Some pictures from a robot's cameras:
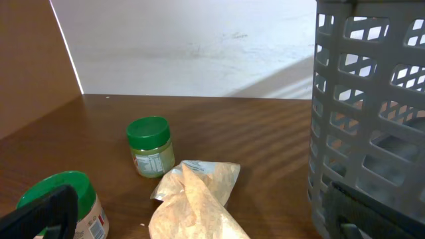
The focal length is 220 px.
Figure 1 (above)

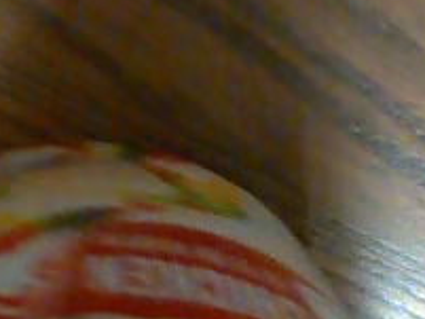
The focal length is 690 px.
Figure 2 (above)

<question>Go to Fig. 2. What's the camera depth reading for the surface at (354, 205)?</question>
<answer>Looks like 9 cm.</answer>
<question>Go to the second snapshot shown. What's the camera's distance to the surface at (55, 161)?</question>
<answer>I'd estimate 8 cm.</answer>
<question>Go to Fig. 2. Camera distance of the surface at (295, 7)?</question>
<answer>About 8 cm.</answer>
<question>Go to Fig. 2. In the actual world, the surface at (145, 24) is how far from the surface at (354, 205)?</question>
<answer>Approximately 4 cm.</answer>
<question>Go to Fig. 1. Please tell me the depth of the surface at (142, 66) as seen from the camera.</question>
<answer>That's 63 cm.</answer>
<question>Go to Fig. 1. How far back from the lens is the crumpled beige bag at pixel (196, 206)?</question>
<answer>24 cm or so.</answer>
